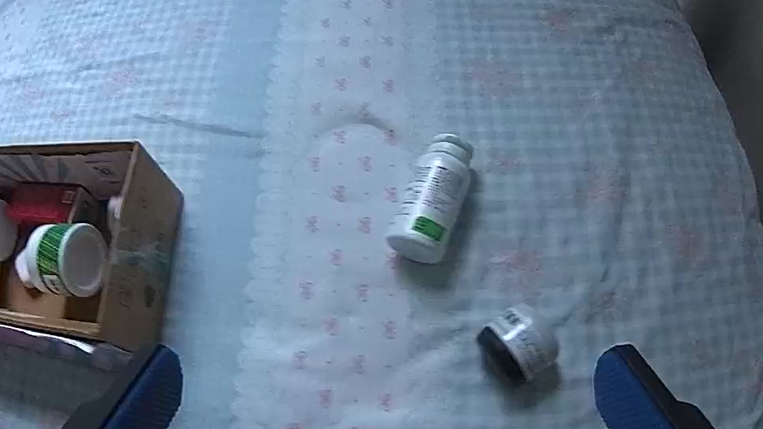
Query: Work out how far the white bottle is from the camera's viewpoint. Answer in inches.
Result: 14.7
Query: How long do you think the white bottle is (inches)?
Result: 4.4
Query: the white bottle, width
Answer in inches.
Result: 1.8
